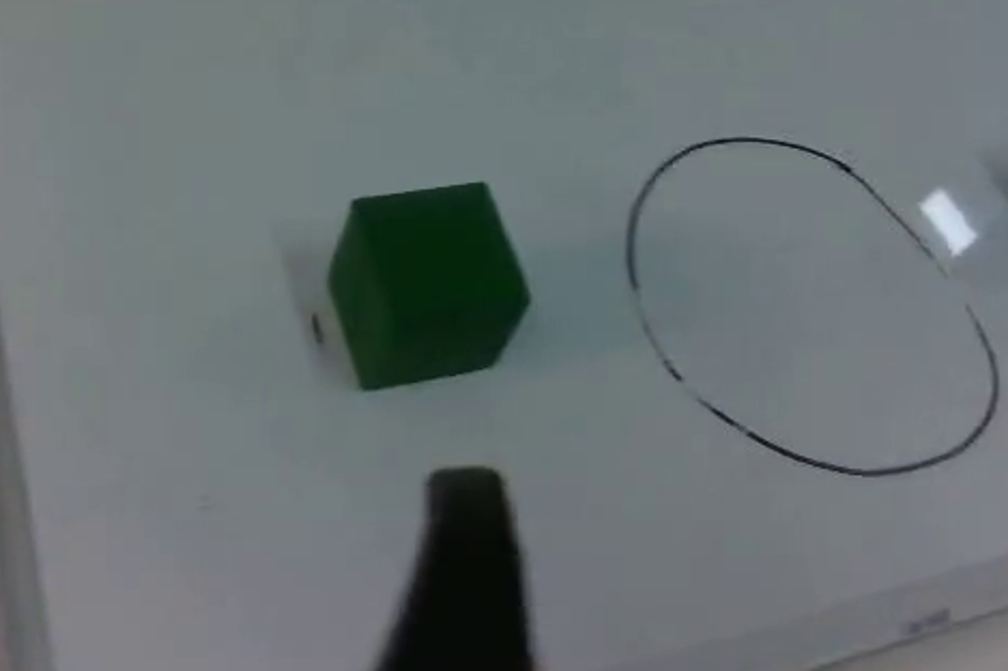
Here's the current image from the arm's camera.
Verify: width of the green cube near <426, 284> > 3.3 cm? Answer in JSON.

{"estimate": true}

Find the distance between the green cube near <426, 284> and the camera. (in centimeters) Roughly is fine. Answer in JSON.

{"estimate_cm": 42}

